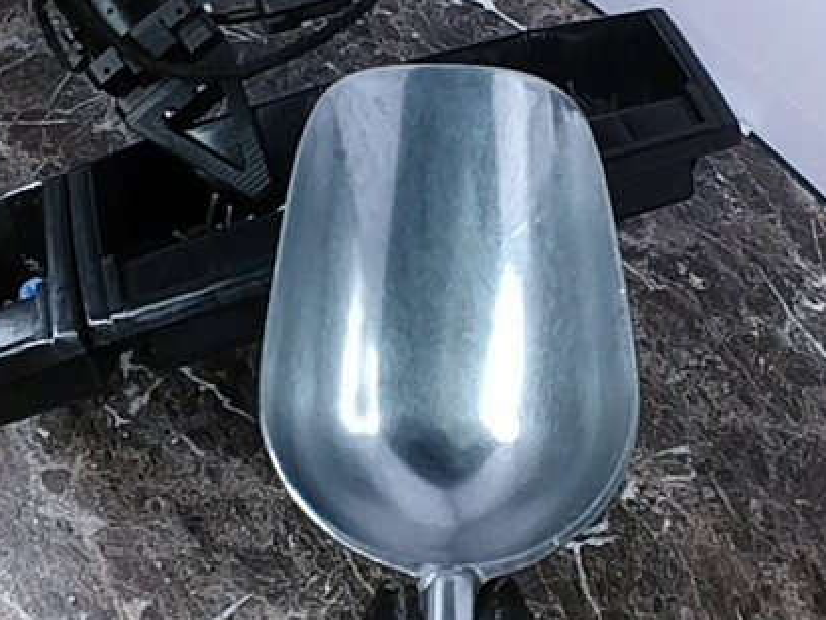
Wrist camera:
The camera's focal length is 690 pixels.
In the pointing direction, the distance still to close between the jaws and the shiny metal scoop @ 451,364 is 29mm.
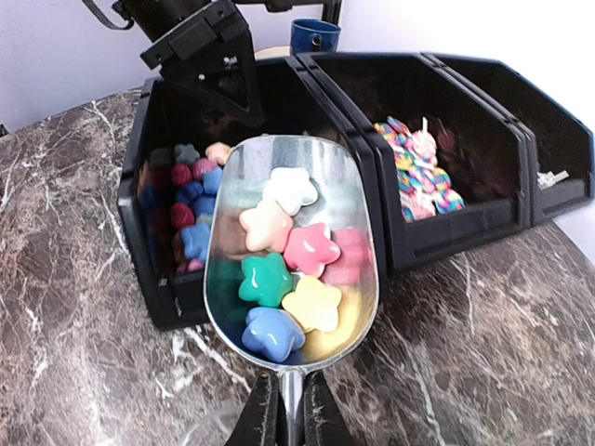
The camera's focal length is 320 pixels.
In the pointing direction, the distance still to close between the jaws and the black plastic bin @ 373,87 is 226mm.
